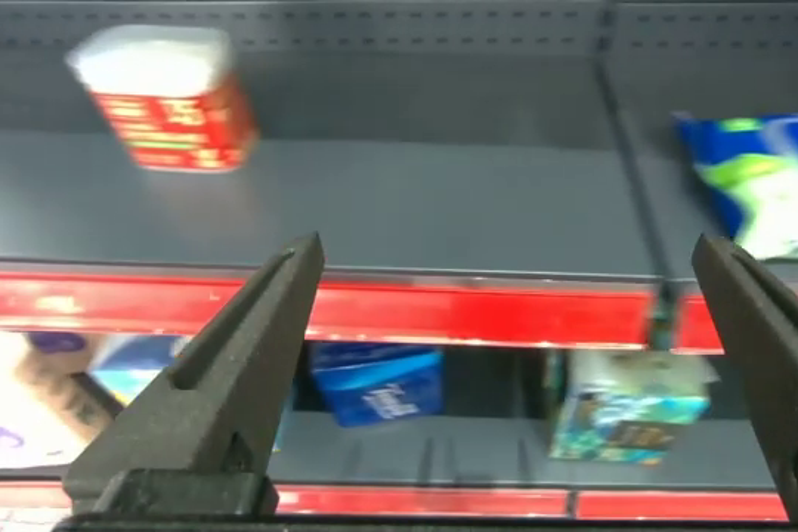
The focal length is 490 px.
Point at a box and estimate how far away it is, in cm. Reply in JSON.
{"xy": [376, 377], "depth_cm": 58.1}
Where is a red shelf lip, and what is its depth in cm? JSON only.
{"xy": [563, 316], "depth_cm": 30.3}
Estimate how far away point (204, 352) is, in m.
0.086
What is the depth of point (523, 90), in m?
0.443
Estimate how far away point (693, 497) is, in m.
0.606
